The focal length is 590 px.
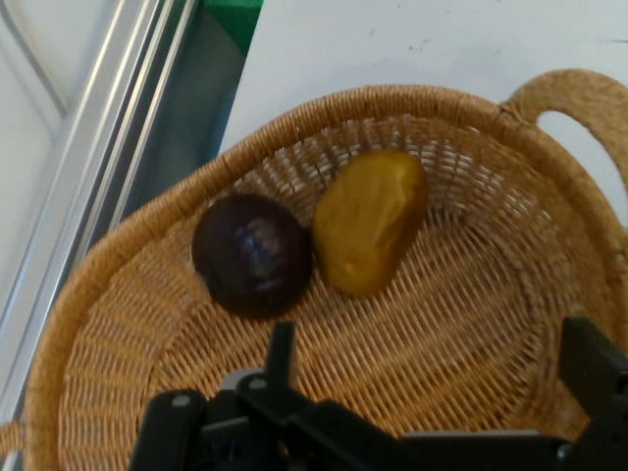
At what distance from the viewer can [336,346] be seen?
1.263 feet

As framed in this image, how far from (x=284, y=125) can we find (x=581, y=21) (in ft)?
0.77

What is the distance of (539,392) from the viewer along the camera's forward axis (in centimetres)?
33.7

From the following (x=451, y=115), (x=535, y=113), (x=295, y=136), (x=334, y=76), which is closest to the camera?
(x=535, y=113)

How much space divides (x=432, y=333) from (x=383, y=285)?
43 millimetres

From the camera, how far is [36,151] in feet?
1.83

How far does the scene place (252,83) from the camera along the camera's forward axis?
1.656ft

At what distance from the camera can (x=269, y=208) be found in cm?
36.2

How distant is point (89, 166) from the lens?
55.8 cm

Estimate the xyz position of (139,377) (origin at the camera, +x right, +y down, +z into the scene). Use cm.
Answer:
(-12.0, 9.8, 41.1)

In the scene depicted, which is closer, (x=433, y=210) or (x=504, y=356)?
(x=504, y=356)

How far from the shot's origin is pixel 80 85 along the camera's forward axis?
59.1cm

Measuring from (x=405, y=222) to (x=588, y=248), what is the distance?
0.324ft

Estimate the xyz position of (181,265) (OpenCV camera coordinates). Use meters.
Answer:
(-0.093, 0.021, 0.413)

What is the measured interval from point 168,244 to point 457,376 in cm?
20.6

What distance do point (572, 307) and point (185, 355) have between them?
252 millimetres

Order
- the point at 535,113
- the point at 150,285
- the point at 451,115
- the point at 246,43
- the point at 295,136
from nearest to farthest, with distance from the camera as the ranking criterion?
the point at 535,113 → the point at 451,115 → the point at 295,136 → the point at 150,285 → the point at 246,43

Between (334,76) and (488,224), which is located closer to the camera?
(488,224)

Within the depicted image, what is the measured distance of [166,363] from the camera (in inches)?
16.43

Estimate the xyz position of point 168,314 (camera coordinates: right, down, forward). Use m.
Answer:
(-0.103, 0.056, 0.419)

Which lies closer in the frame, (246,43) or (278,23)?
(278,23)

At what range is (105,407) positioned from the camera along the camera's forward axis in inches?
15.62

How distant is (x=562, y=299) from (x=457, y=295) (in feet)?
0.20
